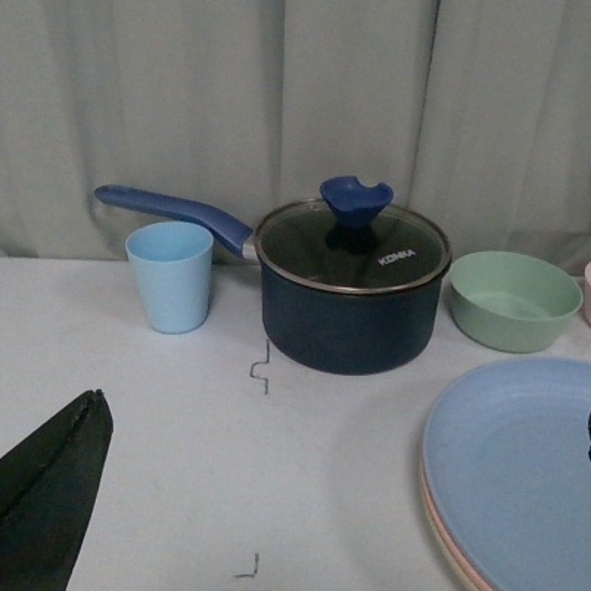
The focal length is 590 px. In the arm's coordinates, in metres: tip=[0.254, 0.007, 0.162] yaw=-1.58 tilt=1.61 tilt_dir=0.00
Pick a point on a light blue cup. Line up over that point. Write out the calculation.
Light blue cup: at (177, 274)
Going straight down, the gripper lands: below the picture
Offset right in the picture: about -0.093 m
Offset up in the picture: about 0.359 m
Picture right, in the arm's axes = (cos(yaw), sin(yaw)) = (cos(-1.58), sin(-1.58)) = (-0.009, -1.000)
Picture up, in the arm's axes = (-sin(yaw), cos(yaw)) = (1.000, -0.009)
Move = offset right * picture right + offset up * picture up = -0.093 * (-0.009, -1.000) + 0.359 * (1.000, -0.009) = (0.360, 0.090) m
Target = tip + move = (0.254, 0.007) + (0.360, 0.090) = (0.614, 0.097) m
Length of the move = sqrt(0.360^2 + 0.090^2) = 0.371 m
Lined up before moving (within 0.02 m)? 0.371 >= 0.02, so no
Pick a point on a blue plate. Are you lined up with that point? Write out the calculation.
Blue plate: at (506, 441)
Going straight down, the gripper lands: below the picture
Offset right in the picture: about 0.159 m
Offset up in the picture: about 0.237 m
Picture right, in the arm's axes = (cos(yaw), sin(yaw)) = (cos(-1.58), sin(-1.58)) = (-0.009, -1.000)
Picture up, in the arm's axes = (-sin(yaw), cos(yaw)) = (1.000, -0.009)
Move = offset right * picture right + offset up * picture up = 0.159 * (-0.009, -1.000) + 0.237 * (1.000, -0.009) = (0.236, -0.161) m
Target = tip + move = (0.254, 0.007) + (0.236, -0.161) = (0.490, -0.154) m
Length of the move = sqrt(0.236^2 + (-0.161)^2) = 0.286 m
Lined up (within 0.02 m)? 0.286 >= 0.02, so no
